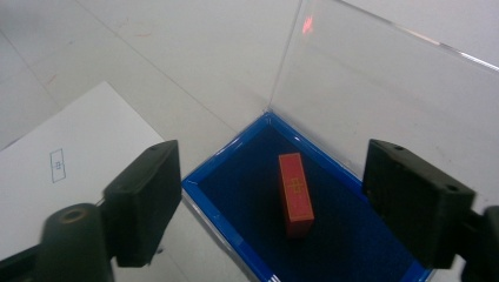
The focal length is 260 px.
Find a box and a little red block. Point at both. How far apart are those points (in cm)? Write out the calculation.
Box: at (247, 176), depth ≈ 16.5 cm
Little red block: at (294, 194), depth ≈ 11.3 cm
Offset across the image ≈ 2.1 cm
Depth offset = 16.5 - 11.3 = 5.2 cm
Distance = √(offset across the image² + depth offset²) = √(2.1² + 5.2²) = 5.6 cm
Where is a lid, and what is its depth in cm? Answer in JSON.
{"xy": [381, 95], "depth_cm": 20.7}
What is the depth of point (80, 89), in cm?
24.6
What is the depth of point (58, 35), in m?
0.30
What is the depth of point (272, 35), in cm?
26.0
